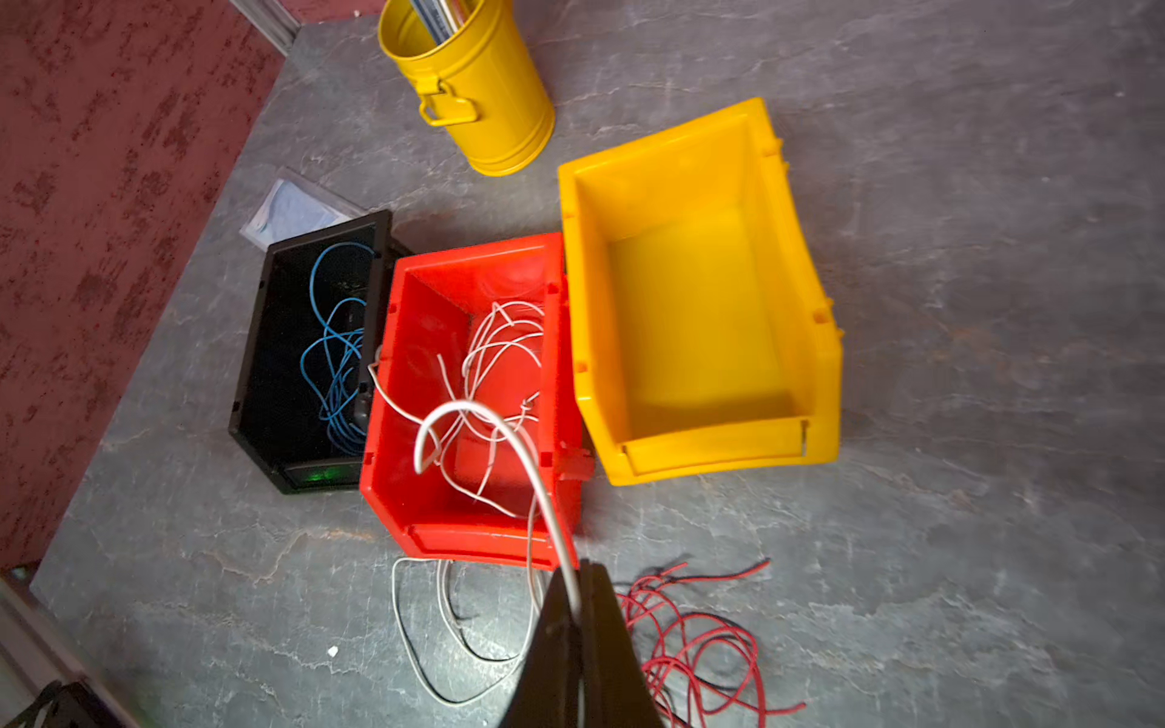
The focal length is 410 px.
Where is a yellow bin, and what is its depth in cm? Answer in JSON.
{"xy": [475, 79], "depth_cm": 29.1}
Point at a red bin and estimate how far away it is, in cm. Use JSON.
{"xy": [446, 286], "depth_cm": 29.0}
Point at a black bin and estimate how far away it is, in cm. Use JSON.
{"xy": [276, 426], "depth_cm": 30.9}
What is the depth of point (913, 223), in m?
0.25
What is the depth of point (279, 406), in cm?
31.3
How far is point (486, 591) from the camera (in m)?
0.28
